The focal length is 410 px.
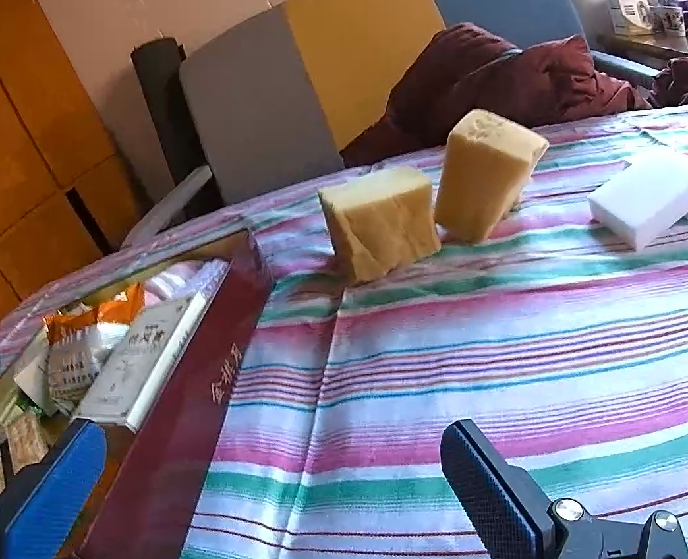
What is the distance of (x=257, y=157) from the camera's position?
1025mm

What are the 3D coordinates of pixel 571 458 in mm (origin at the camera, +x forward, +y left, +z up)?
(129, -92, -66)

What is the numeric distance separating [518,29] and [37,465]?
1076mm

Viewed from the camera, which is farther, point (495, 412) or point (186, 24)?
point (186, 24)

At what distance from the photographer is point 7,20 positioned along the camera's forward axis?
0.801 m

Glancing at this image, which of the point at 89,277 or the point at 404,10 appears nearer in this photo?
the point at 89,277

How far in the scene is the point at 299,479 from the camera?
16.9 centimetres

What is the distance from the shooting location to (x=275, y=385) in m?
0.223

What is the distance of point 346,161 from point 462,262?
0.508 metres

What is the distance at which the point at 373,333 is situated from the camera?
23.2cm

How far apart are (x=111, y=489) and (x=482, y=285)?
0.219 m

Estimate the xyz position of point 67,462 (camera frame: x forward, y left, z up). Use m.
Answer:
(0.074, 0.066, -0.045)

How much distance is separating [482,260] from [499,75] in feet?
0.895

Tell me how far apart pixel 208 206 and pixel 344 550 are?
110.2cm

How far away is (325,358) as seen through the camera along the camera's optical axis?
0.232m

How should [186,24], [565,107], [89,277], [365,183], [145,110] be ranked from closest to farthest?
[365,183], [565,107], [89,277], [186,24], [145,110]

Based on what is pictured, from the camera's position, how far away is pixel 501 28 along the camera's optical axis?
2.547ft

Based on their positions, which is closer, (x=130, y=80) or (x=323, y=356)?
(x=323, y=356)

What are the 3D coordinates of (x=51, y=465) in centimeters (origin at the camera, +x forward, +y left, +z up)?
(6.8, 6.6, -4.3)

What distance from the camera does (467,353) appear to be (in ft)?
0.641

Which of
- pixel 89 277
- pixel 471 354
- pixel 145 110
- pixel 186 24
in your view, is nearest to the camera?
pixel 471 354

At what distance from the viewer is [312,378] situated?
0.222 metres

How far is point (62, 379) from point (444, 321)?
252 millimetres
